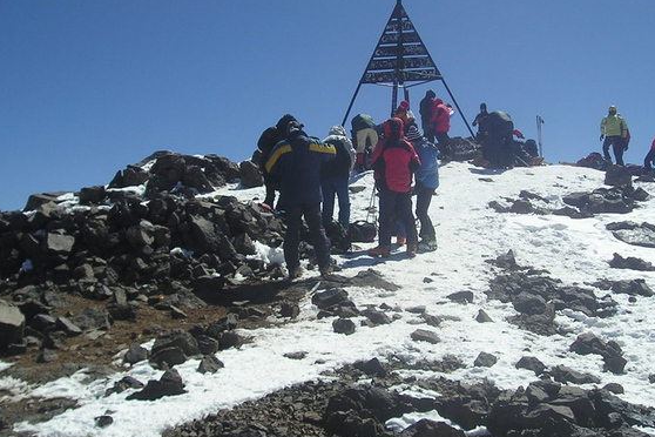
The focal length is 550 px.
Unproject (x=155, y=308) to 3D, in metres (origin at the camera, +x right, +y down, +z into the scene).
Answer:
(-2.20, 1.15, 7.11)

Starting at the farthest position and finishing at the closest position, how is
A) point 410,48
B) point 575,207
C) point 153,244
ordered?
point 410,48 > point 575,207 > point 153,244

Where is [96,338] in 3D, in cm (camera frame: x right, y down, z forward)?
(-253, 132, 608)

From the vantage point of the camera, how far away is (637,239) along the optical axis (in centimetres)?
1133

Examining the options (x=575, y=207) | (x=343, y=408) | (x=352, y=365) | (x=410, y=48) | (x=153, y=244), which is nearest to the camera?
(x=343, y=408)

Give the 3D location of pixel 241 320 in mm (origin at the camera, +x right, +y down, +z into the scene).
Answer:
(-1047, 1237, 6715)

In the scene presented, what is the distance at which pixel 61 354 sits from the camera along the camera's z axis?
5.68 metres

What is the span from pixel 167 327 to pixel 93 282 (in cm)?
165

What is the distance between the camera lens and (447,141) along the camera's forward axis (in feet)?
73.0

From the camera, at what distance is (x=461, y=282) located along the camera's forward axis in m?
8.64

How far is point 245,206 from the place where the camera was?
35.4ft

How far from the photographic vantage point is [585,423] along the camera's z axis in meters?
4.27

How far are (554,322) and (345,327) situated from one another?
286 centimetres

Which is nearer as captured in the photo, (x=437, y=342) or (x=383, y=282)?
(x=437, y=342)

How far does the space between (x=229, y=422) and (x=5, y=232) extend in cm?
632

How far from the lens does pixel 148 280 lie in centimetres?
799

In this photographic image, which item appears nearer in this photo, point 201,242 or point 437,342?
point 437,342

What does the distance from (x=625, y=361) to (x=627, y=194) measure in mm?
11979

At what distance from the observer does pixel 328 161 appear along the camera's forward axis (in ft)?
34.8

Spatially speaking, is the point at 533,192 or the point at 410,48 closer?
the point at 533,192

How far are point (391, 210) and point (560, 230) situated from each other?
168 inches

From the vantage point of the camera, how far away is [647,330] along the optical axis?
6730 millimetres

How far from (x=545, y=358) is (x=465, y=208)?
29.0 ft
